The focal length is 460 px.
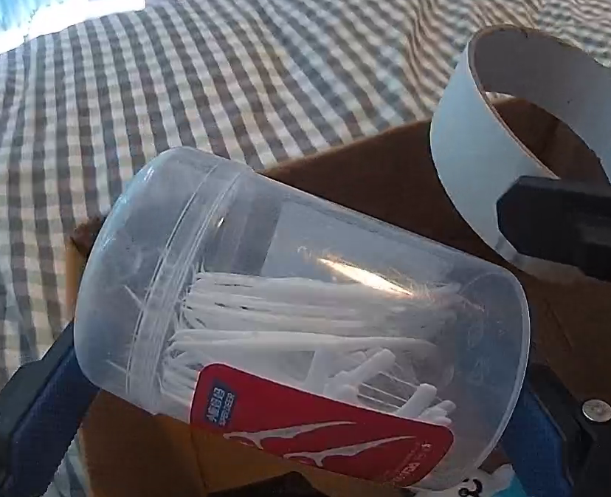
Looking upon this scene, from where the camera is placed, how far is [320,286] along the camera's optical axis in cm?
8.5

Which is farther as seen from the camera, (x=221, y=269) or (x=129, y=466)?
(x=129, y=466)

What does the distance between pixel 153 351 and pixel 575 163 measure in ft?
0.633

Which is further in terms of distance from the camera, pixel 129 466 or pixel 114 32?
pixel 114 32

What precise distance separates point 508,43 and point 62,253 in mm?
258

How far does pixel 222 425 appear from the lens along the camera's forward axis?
0.266ft

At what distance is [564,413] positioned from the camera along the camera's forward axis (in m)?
0.074

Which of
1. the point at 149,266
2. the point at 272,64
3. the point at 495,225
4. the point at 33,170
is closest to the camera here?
the point at 149,266

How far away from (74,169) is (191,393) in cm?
25.9

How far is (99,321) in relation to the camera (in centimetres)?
7.6

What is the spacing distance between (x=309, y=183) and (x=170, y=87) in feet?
0.734

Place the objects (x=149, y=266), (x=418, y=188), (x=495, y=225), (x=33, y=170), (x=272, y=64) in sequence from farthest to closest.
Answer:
(x=272, y=64)
(x=33, y=170)
(x=418, y=188)
(x=495, y=225)
(x=149, y=266)

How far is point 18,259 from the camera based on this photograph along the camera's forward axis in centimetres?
23.9

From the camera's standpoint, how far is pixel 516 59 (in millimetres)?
137

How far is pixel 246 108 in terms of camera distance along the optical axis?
12.66 inches

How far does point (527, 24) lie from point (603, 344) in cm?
38.1

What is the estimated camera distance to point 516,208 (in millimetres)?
95

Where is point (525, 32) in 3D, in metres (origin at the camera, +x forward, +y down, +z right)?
(0.129, -0.071, 0.076)

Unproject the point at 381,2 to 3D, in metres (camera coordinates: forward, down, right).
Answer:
(0.380, -0.229, 0.074)

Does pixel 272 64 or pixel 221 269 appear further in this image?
pixel 272 64

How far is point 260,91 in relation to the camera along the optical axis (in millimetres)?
334

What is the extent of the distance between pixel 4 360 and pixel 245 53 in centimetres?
29.8

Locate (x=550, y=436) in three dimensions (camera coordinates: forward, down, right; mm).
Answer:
(71, 36, 46)
